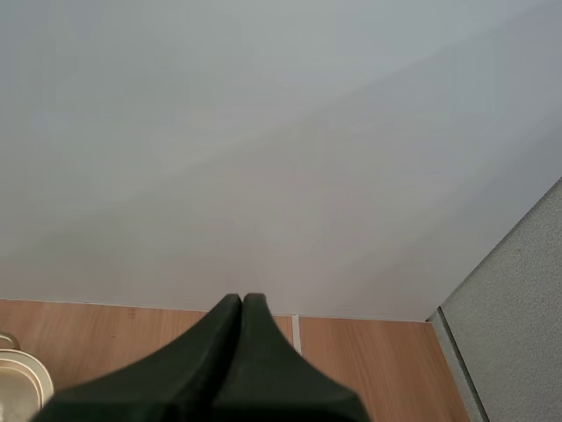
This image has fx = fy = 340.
If I'm looking through this camera, how far away is the wooden bench at x=113, y=335 in centimetres? Just the number.
=> 52.4
How far is the gold pot at x=18, y=386 located from the wooden bench at x=113, y=335 in centimetres? Just the number.
=> 13.9
Is the spot at pixel x=353, y=270 less than 70 centimeters from the camera?
=> Yep.
I want to know how far the gold pot at x=18, y=386 is from the camera. [centimetres] Just the number.
=> 39.4
The spot at pixel x=6, y=138 to the spot at pixel x=366, y=37, how far in centimetres? Just the number.
=> 35.4
How far away does the spot at pixel x=124, y=178 sit from the point where this was shot in centimetres? Just the number.
=> 37.5
